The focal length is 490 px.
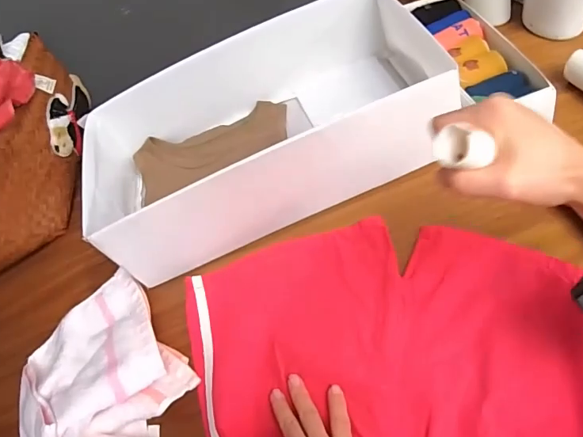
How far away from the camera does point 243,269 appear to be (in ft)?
1.548

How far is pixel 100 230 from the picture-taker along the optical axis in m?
0.432

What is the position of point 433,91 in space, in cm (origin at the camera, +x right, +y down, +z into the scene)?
(12.3, -11.5, 40.8)

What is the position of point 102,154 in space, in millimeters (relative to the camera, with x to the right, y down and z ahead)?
(-217, -76, 527)

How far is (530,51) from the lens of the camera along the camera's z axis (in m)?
0.532

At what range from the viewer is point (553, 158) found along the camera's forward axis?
0.243m

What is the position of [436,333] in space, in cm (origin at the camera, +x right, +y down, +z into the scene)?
(12.0, 9.4, 38.4)

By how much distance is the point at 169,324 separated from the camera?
0.476 metres

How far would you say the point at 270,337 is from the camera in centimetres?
42.6

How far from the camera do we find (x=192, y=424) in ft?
1.347

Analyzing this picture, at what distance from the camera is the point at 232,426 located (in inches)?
15.35

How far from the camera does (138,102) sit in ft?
1.857
